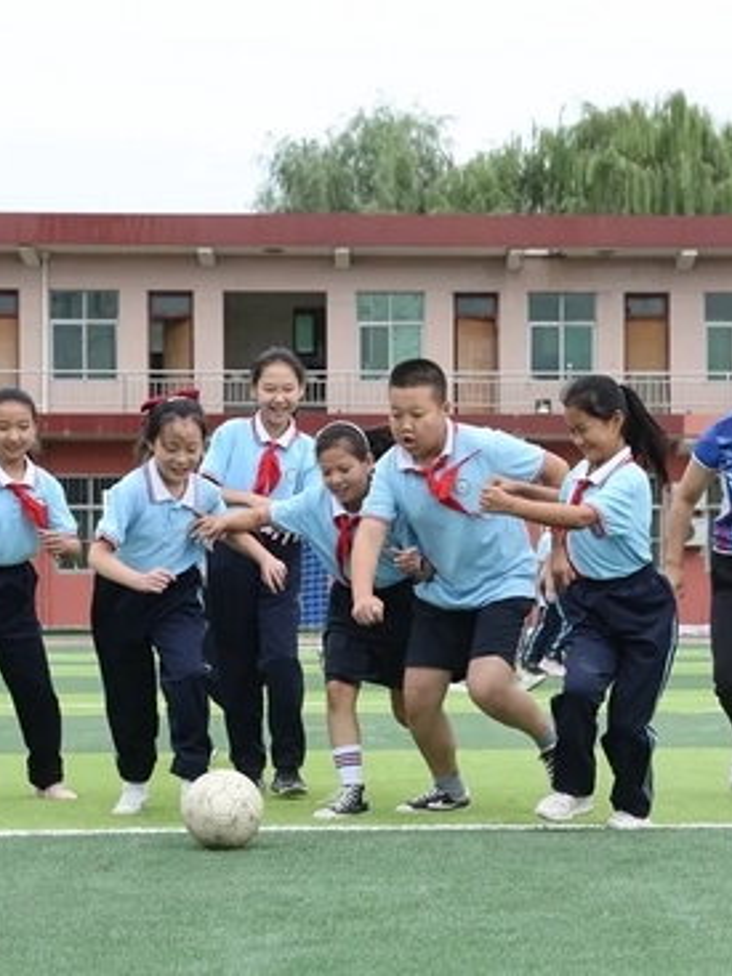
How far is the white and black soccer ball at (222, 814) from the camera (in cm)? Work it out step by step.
Edges: (181, 808), (264, 808)
Real size ≈ 27.1 cm
Size in pixels = 264 - 181 = 83 px
Focal length ≈ 2100 px
Distance = focal length · real size / size in pixels = 2100 · 27.1 / 83 = 685.7 cm
